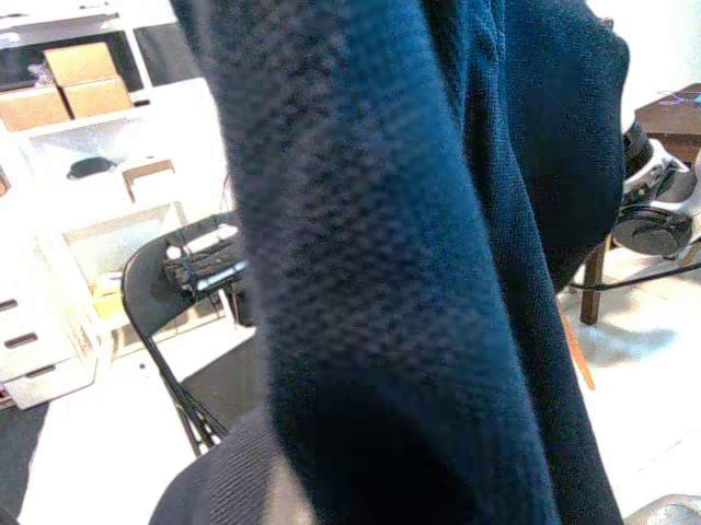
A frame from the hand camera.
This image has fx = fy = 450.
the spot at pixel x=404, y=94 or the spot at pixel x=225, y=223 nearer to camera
spot at pixel x=404, y=94
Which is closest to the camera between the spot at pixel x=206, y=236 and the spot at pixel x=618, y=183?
spot at pixel x=618, y=183
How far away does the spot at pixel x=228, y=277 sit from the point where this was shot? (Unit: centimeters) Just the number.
111.1
